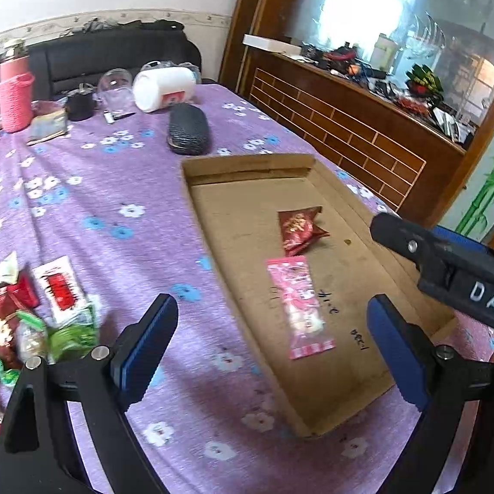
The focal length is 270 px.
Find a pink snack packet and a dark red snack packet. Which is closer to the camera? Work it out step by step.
Pink snack packet: pixel (302, 306), depth ≈ 21.3 cm
Dark red snack packet: pixel (298, 228), depth ≈ 27.6 cm
Compare the depths: 21.3 < 27.6
Closer to the camera: pink snack packet
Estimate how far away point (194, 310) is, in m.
0.21
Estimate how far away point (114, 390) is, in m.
0.06
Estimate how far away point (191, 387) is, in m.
0.16
